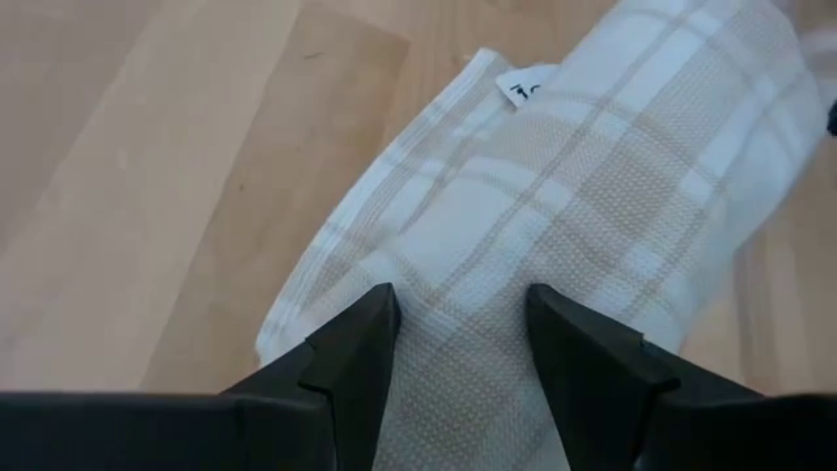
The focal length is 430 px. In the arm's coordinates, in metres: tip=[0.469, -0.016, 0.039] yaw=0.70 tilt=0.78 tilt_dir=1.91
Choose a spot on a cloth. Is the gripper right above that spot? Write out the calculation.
Cloth: pixel (495, 224)
Going straight down, the gripper lands at: (461, 314)
Gap right in the picture ≈ 0.009 m
Gap up in the picture ≈ 0.025 m
Picture right, in the arm's axes = (cos(yaw), sin(yaw)) = (cos(0.70), sin(0.70)) = (0.765, 0.644)
Picture up, in the arm's axes = (-sin(yaw), cos(yaw)) = (-0.644, 0.765)
Move = gap right × picture right + gap up × picture up = 0.009 × (0.765, 0.644) + 0.025 × (-0.644, 0.765) = (-0.009, 0.025) m
Target = tip + move = (0.469, -0.016) + (-0.009, 0.025) = (0.460, 0.009) m
Length of the move = √((-0.009)² + 0.025²) = 0.027 m
Lined up (within 0.02 m)? 0.027 ≥ 0.02, so no
